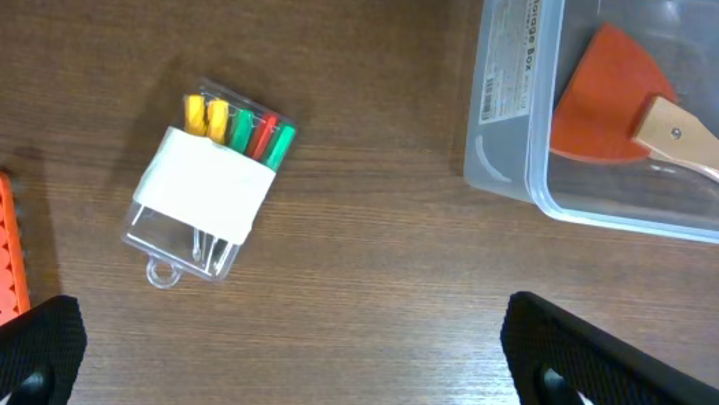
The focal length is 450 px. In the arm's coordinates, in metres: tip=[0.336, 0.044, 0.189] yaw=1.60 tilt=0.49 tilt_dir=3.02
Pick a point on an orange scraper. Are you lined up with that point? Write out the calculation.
Orange scraper: pixel (621, 125)
Going straight down, the gripper lands at: (270, 220)
Gap right in the image ≈ 0.244 m
Gap up in the image ≈ 0.066 m
Image right, in the arm's axes = (cos(yaw), sin(yaw)) = (cos(1.60), sin(1.60)) = (-0.029, 1.000)
Image up, in the arm's axes = (-sin(yaw), cos(yaw)) = (-1.000, -0.029)
Move = gap right · image right + gap up · image up = 0.244 · (-0.029, 1.000) + 0.066 · (-1.000, -0.029) = (-0.073, 0.242) m
New position = tip + move = (0.336, 0.044) + (-0.073, 0.242) = (0.263, 0.286) m
Length of the move = √((-0.073)² + 0.242²) = 0.253 m
Lined up (within 0.02 m)? 0.253 ≥ 0.02, so no
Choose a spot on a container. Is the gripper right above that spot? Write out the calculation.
Container: pixel (211, 171)
Going straight down, the gripper lands at: (270, 220)
Gap right in the image ≈ -0.036 m
Gap up in the image ≈ 0.032 m
Image right, in the arm's axes = (cos(yaw), sin(yaw)) = (cos(1.60), sin(1.60)) = (-0.029, 1.000)
Image up, in the arm's axes = (-sin(yaw), cos(yaw)) = (-1.000, -0.029)
Move = gap right · image right + gap up · image up = -0.036 · (-0.029, 1.000) + 0.032 · (-1.000, -0.029) = (-0.031, -0.037) m
New position = tip + move = (0.336, 0.044) + (-0.031, -0.037) = (0.305, 0.007) m
Length of the move = √((-0.031)² + (-0.037)²) = 0.048 m
Lined up (within 0.02 m)? 0.048 ≥ 0.02, so no
